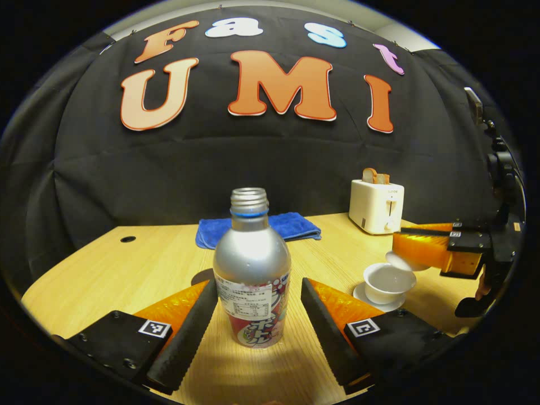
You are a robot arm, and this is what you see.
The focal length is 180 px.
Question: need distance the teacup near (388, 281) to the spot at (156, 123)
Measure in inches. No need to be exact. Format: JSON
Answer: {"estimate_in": 27}

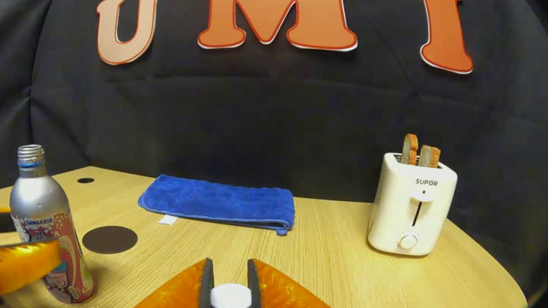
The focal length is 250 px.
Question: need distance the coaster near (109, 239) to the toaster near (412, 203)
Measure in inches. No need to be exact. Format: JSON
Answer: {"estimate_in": 19}

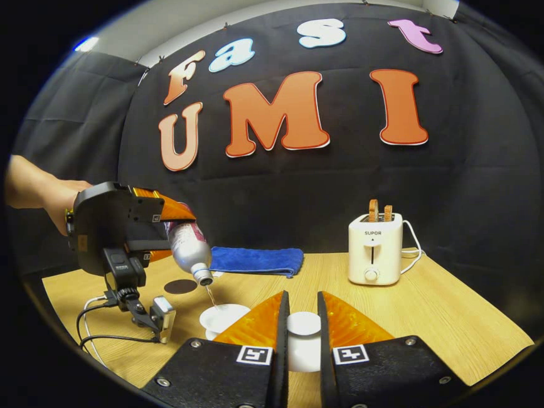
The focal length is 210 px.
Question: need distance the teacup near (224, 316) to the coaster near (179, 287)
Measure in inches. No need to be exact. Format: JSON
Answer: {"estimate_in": 11}

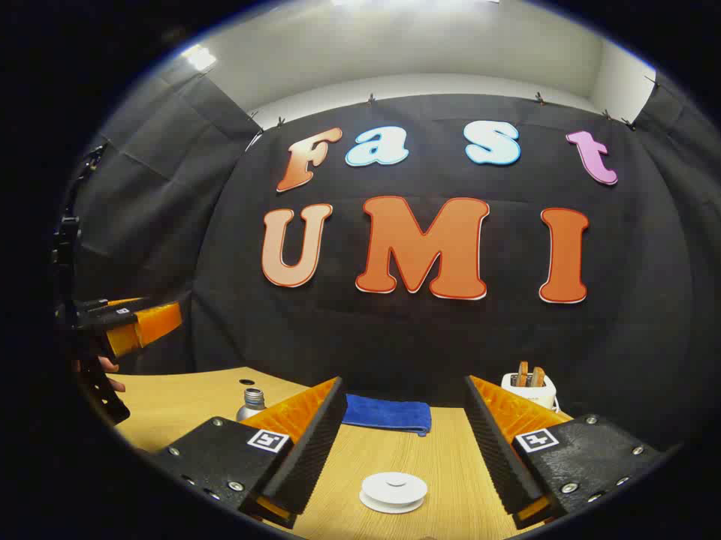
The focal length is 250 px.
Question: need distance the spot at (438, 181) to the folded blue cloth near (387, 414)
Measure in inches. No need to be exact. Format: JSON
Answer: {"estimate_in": 30}

